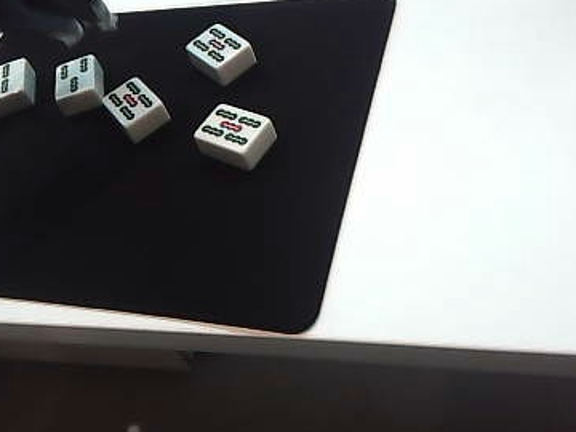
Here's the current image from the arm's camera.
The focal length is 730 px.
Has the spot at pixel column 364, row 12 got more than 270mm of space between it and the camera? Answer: Yes
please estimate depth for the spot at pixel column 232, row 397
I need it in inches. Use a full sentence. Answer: The spot at pixel column 232, row 397 sits 48.5in from the camera.
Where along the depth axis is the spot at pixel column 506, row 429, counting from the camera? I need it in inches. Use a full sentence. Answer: From where the picture was taken, the spot at pixel column 506, row 429 is about 43.5in away.
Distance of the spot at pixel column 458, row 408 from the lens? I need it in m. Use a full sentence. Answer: Measured from the camera, the spot at pixel column 458, row 408 is 1.138m away.
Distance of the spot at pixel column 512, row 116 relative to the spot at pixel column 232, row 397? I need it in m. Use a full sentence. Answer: The distance from the spot at pixel column 232, row 397 to the spot at pixel column 512, row 116 is 0.892m.
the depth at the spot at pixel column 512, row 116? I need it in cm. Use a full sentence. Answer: The spot at pixel column 512, row 116 has a depth from the camera of 45.0cm.
